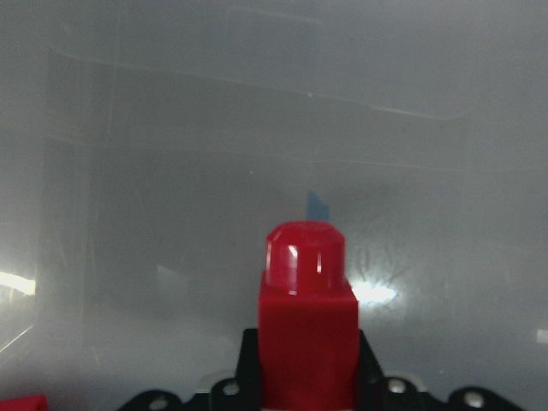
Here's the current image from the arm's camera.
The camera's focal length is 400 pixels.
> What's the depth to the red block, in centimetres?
It's about 12.8 cm away.
